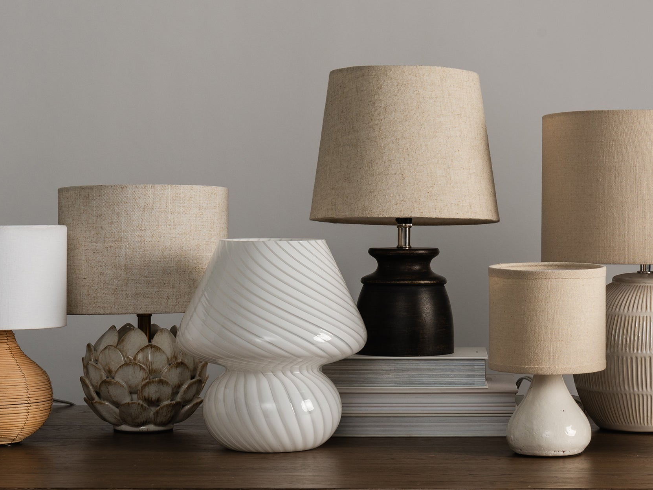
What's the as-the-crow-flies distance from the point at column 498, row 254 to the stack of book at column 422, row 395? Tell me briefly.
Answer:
Approximately 0.48 metres.
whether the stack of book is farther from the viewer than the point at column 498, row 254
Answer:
No
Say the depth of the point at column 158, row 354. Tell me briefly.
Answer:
That's 1.73 metres.
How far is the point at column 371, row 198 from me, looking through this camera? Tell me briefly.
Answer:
The depth is 1.68 metres.
